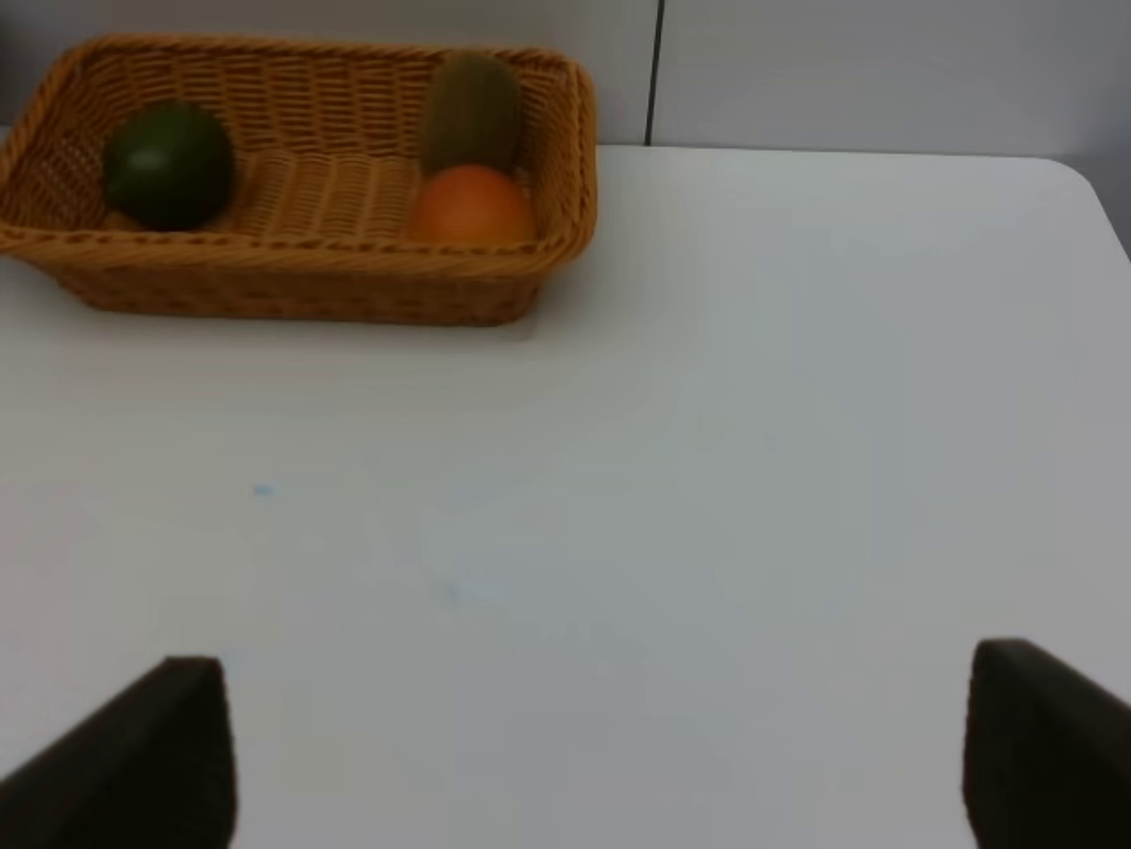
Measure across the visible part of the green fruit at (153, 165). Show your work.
Actual span ≈ 6.6 cm
Opposite edges: (105, 165), (234, 165)
Apparent span = 234 − 105 = 129 px
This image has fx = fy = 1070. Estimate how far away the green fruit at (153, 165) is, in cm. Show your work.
Depth = focal length × actual span / apparent span = 1070 × 6.6 / 129 = 54.7 cm
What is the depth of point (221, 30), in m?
0.656
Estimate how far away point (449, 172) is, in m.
0.580
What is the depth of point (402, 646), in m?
0.432
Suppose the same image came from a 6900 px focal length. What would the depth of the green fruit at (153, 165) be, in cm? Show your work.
Depth = focal length × actual span / apparent span = 6900 × 6.6 / 129 = 353.0 cm
